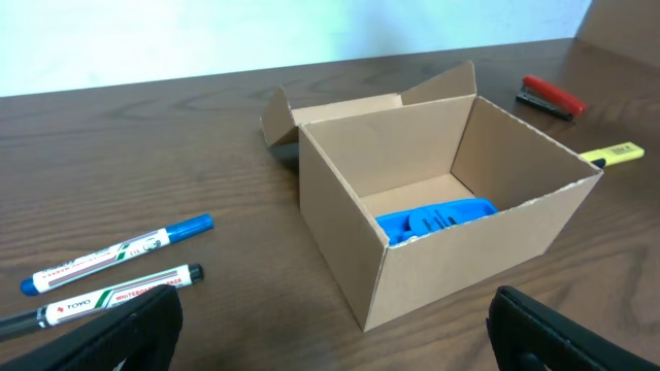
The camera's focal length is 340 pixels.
**Question:** Are the gripper fingertips closer than 300 millimetres to the blue clip near (423, 221)? Yes or no?
**Answer:** Yes

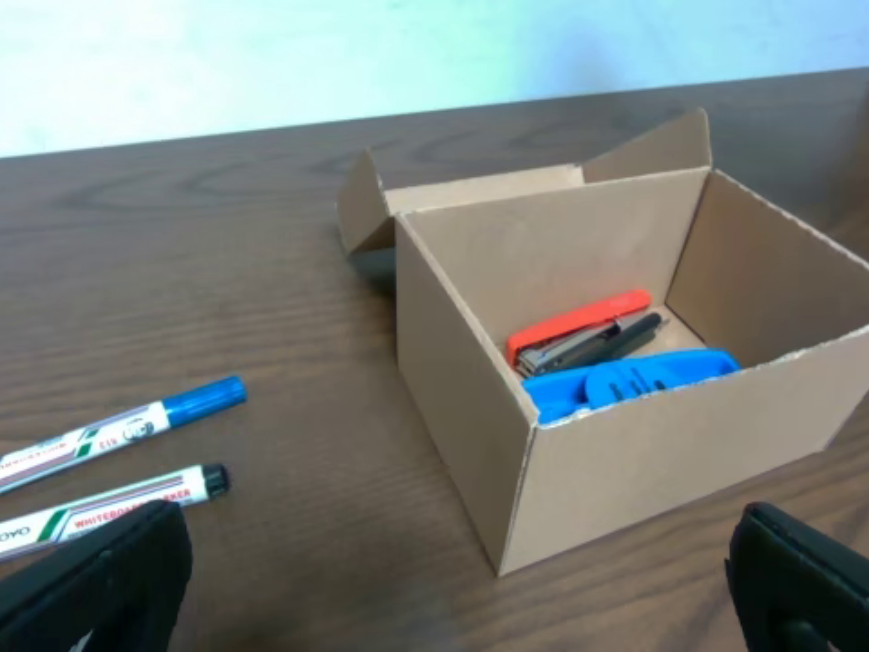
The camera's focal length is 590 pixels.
**Question:** Are the gripper fingertips closer than 300 millimetres to the blue clip near (598, 386)? Yes or no?
**Answer:** Yes

